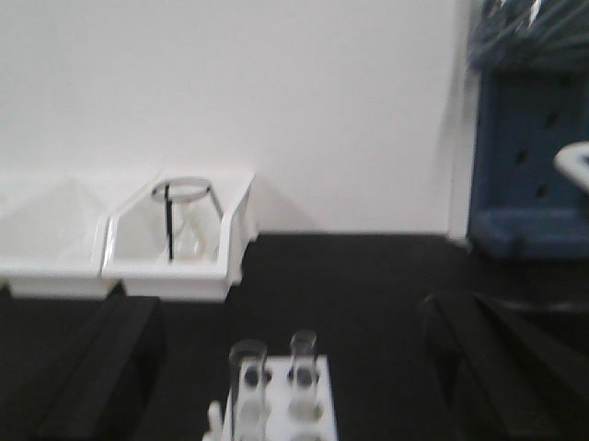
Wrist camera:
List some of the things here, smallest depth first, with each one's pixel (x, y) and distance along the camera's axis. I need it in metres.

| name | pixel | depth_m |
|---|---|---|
| glass vial | [304, 406] | 0.306 |
| clear plastic bag | [548, 35] | 0.553 |
| white plastic bin | [135, 243] | 0.626 |
| white plastic bin | [52, 235] | 0.693 |
| blue plastic bin | [522, 208] | 0.699 |

